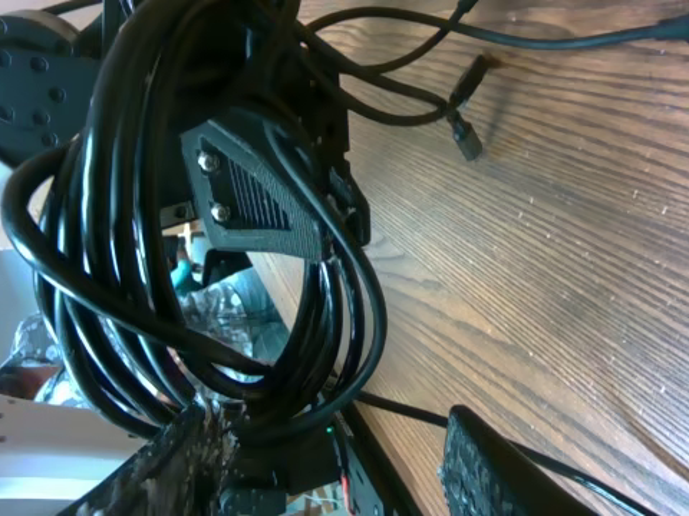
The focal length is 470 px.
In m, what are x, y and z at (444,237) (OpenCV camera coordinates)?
(0.063, -0.013, 0.297)

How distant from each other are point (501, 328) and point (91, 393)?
0.209 metres

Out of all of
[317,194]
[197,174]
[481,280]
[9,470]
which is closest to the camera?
[317,194]

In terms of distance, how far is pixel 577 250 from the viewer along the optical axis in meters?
0.207

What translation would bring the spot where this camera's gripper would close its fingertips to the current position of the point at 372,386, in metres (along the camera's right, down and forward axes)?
(0.026, 0.082, 0.329)

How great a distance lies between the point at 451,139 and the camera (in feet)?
0.913

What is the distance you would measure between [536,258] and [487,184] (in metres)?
0.050

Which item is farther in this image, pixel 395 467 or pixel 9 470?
pixel 395 467

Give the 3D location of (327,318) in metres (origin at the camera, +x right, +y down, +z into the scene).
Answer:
(-0.005, 0.019, 0.148)

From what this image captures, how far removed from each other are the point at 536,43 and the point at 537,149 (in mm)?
47

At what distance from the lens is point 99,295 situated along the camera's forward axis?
3.95 inches

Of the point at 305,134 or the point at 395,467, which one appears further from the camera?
the point at 395,467

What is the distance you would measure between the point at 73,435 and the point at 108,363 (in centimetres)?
28.2

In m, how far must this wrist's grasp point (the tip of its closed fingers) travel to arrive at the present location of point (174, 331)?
0.045

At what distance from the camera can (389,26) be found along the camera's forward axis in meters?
0.325

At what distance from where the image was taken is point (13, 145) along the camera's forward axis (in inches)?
8.24

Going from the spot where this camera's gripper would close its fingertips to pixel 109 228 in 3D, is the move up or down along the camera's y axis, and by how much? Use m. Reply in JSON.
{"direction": "up", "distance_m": 0.041}

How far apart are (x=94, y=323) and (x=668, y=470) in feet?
0.689

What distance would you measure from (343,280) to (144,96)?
0.074m

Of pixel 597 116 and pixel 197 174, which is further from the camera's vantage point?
pixel 597 116

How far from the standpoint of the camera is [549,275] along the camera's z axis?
223 mm

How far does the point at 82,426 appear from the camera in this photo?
340 millimetres

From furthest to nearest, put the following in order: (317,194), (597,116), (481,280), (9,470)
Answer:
(9,470) → (481,280) → (597,116) → (317,194)

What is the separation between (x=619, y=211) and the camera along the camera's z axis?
0.610 feet

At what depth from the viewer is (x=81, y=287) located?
98mm

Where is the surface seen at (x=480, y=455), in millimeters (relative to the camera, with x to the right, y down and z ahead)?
(21, 31, 73)

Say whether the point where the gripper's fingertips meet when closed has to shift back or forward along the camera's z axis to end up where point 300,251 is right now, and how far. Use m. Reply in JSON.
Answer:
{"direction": "forward", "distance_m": 0.052}
